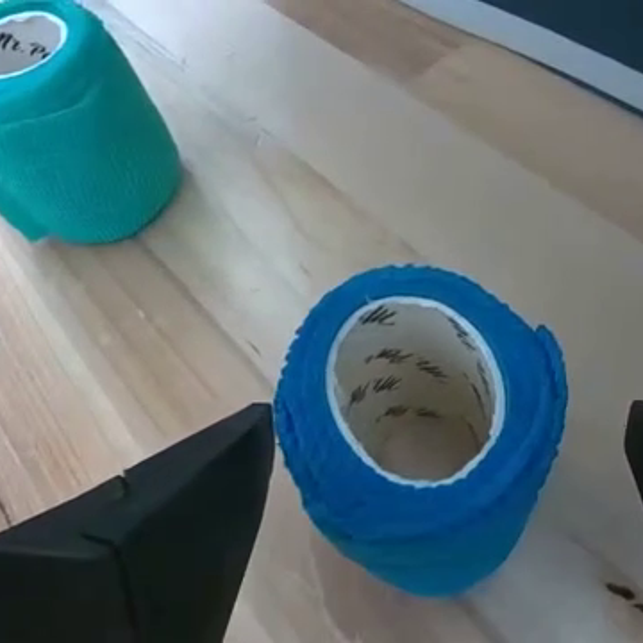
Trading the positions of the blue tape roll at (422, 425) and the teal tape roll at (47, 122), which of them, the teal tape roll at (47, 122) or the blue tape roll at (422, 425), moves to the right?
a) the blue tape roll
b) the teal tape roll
b
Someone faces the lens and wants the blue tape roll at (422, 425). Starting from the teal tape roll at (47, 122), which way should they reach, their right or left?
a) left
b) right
a
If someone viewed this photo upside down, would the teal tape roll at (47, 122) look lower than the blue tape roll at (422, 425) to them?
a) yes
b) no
a
